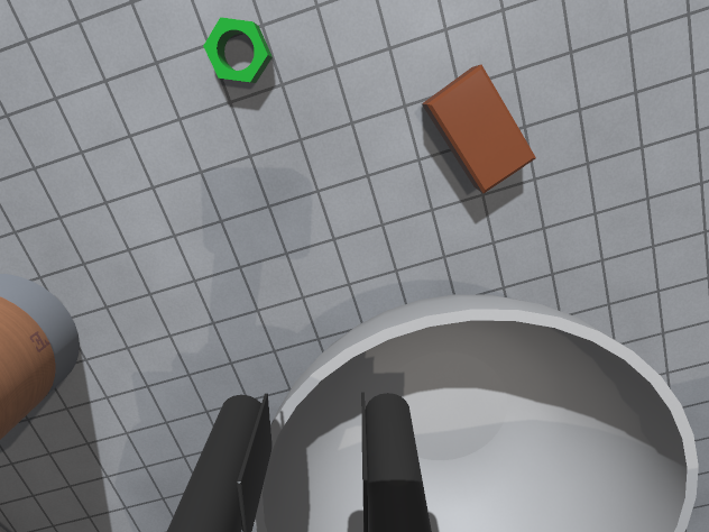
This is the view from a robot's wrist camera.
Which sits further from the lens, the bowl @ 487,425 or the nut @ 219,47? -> The bowl.
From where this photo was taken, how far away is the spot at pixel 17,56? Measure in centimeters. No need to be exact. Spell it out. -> Fourteen centimetres.
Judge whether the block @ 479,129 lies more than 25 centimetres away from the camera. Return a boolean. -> False
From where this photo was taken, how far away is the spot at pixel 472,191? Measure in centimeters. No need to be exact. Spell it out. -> Sixteen centimetres.
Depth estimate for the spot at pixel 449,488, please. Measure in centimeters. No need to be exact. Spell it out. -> Nineteen centimetres.
